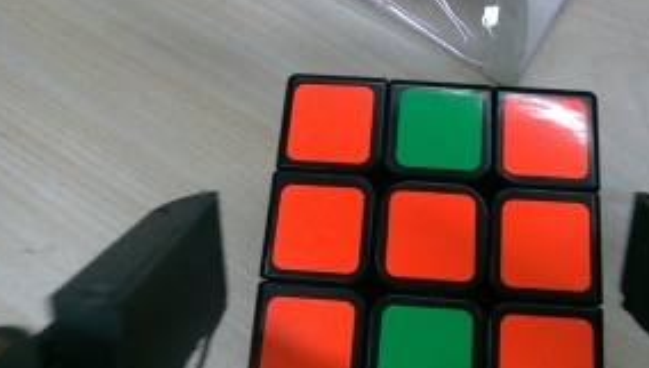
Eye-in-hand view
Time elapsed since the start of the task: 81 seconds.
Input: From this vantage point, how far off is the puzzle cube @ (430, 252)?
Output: Maybe 80 mm.
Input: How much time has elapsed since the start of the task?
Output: The elapsed time is 81 seconds.
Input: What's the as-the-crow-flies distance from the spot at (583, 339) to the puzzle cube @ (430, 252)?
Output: approx 27 mm
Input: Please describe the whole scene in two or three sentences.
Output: A black-framed puzzle cube with orange-red and green squares lies on a light surface with a wood-grain pattern. Dark gripper fingers are visible at the left and right edges of the view. A transparent, shiny item that appears to be plastic is partly visible at the top.
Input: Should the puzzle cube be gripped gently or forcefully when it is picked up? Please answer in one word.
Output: Gently
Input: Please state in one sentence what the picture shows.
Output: The picture shows a puzzle cube resting on a pale wood-grain surface, with dark gripper parts at the left and right edges and a clear plastic item at the top.
